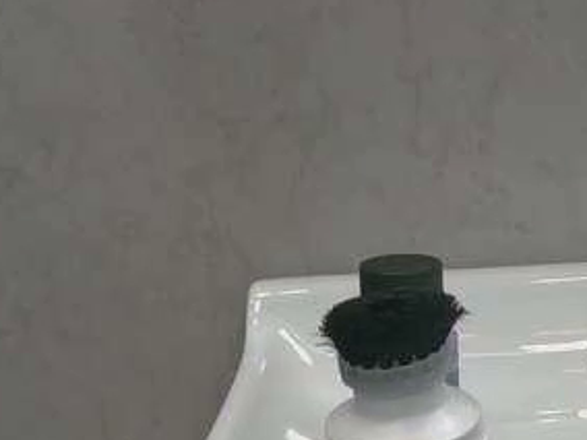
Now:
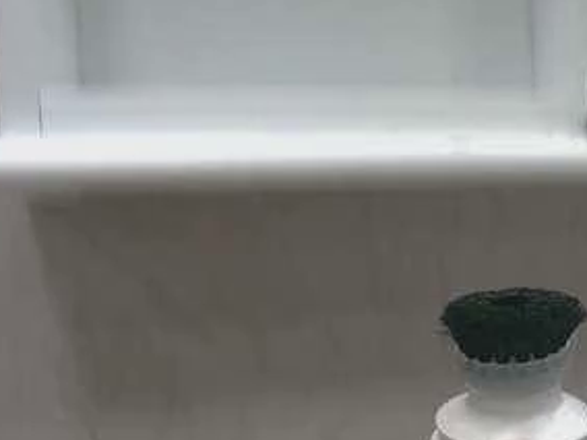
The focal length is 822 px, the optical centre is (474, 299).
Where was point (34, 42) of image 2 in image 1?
out of view
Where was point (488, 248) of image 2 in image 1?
out of view
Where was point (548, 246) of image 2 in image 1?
out of view
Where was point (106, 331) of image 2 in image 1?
out of view
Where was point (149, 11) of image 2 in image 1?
out of view
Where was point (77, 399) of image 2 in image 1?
out of view
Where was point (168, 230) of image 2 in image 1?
out of view
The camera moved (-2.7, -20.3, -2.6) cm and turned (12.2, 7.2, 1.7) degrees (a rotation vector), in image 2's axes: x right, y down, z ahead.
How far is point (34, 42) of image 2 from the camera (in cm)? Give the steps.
In image 1: out of view, so can't triangulate
Depth by eye ≈ 38.0 cm
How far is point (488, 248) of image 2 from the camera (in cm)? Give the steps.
In image 1: out of view, so can't triangulate
Depth by eye ≈ 52.8 cm
